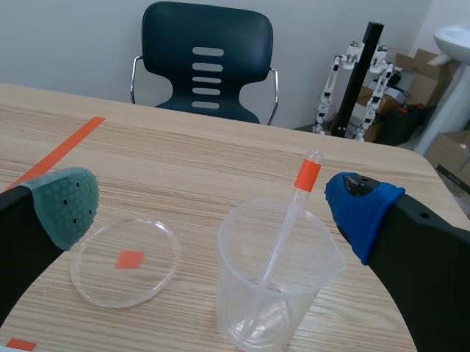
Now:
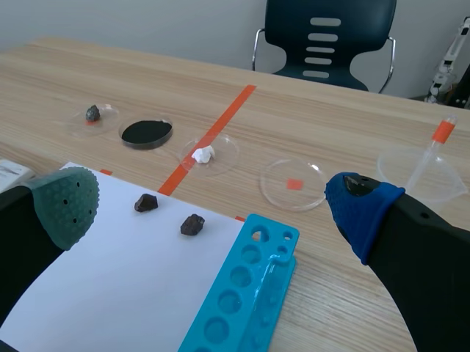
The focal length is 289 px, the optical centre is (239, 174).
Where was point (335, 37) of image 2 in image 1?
[220, 67]
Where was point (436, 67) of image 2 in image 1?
[318, 99]
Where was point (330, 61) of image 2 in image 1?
[218, 92]
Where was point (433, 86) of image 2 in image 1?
[318, 115]
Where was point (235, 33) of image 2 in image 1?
[115, 62]
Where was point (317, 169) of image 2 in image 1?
[167, 229]
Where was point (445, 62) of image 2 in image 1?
[325, 94]
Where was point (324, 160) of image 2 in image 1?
[179, 214]
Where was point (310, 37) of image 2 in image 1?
[194, 67]
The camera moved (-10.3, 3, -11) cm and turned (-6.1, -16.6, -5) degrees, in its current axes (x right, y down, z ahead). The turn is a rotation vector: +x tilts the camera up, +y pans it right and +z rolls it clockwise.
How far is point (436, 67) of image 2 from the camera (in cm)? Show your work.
Match in image 1: (318, 99)
Lens distortion: small
Without the rotation = (318, 99) rotated by (6.1, 16.6, 5) degrees = (433, 64)
Shift in x = 433 - 436 = -3 px, too small to triangulate
Estimated depth ≈ 166.6 cm
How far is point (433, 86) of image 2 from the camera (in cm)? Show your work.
Match in image 1: (318, 115)
Lens distortion: small
Without the rotation = (318, 115) rotated by (6.1, 16.6, 5) degrees = (430, 84)
Shift in x = 430 - 433 = -3 px, too small to triangulate
Estimated depth ≈ 168.2 cm
